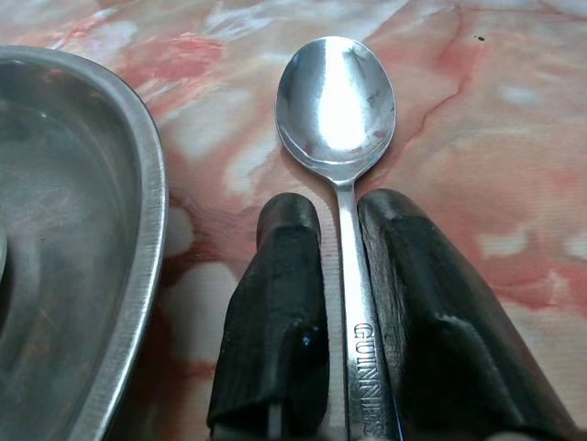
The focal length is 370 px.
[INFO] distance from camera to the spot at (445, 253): 0.07 meters.
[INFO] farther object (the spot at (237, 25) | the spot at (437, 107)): The spot at (237, 25).
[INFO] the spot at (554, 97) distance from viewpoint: 0.13 meters.
